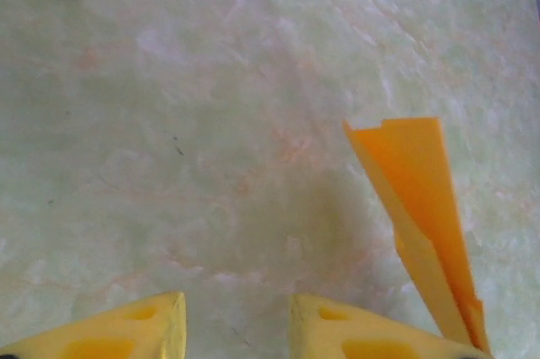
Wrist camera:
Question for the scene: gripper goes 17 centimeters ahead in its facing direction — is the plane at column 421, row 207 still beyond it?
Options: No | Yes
No
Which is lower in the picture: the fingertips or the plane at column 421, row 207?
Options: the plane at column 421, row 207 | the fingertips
the fingertips
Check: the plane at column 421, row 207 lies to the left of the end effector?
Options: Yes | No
No
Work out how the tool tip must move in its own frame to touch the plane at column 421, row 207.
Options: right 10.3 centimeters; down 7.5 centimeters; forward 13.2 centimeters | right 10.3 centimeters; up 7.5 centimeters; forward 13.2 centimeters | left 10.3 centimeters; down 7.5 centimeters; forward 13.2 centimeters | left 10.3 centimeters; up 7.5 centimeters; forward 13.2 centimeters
right 10.3 centimeters; down 7.5 centimeters; forward 13.2 centimeters
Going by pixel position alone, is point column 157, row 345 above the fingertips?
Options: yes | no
no
